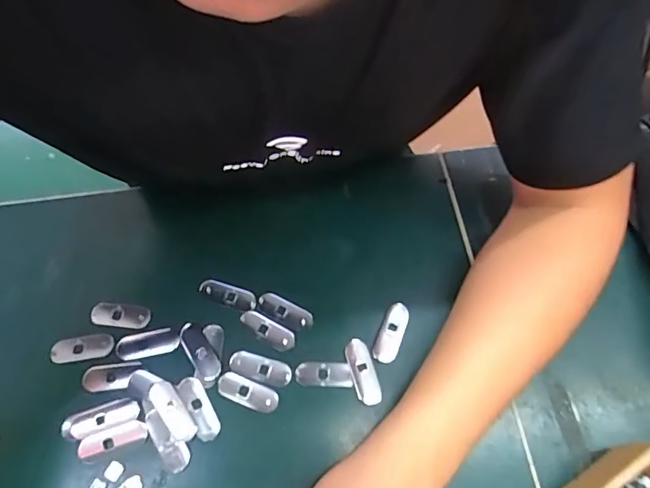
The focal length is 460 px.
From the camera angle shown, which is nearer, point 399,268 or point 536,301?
point 536,301

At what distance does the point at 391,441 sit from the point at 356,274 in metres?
0.150

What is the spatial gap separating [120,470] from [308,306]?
0.188m

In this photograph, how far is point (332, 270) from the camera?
16.32 inches

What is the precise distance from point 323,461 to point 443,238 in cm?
21.6

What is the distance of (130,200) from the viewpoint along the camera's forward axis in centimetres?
44.3

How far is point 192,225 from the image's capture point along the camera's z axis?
44.8 cm

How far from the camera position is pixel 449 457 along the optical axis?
0.309 m

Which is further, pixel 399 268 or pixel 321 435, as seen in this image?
pixel 399 268

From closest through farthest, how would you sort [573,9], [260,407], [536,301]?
[573,9]
[536,301]
[260,407]

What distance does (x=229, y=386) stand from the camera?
372 mm

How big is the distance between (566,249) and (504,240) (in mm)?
48

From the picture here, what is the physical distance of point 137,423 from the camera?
36.0 centimetres

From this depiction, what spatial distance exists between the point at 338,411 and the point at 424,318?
10.3 centimetres

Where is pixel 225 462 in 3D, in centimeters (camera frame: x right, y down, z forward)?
(-7.5, 16.5, 34.9)

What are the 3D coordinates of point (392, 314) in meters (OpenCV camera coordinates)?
(0.061, 0.064, 0.420)

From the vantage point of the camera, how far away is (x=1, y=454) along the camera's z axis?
0.365m

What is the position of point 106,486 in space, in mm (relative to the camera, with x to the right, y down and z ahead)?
(-161, 179, 342)

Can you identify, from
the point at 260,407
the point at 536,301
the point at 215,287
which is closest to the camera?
the point at 536,301

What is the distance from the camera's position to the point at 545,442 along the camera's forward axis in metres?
0.353

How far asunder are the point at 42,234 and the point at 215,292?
0.170 metres

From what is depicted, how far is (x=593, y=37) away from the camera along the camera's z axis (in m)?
0.272

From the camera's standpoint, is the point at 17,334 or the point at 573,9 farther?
the point at 17,334
